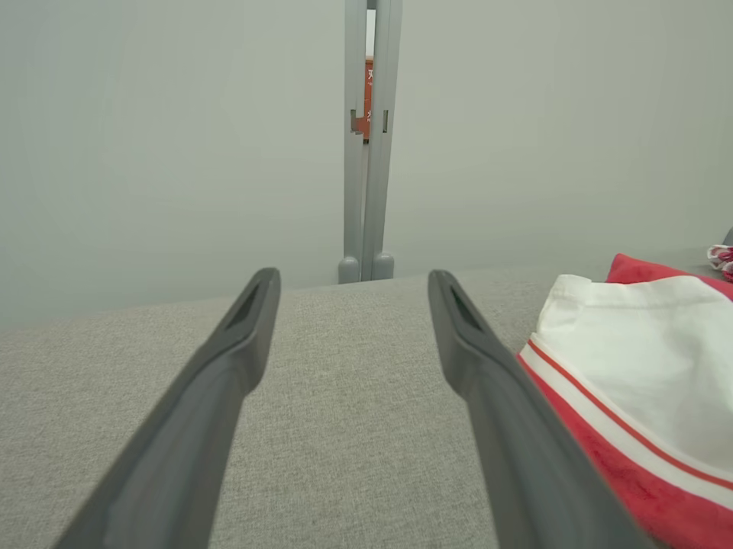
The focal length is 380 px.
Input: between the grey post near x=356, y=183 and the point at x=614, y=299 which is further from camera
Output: the grey post near x=356, y=183
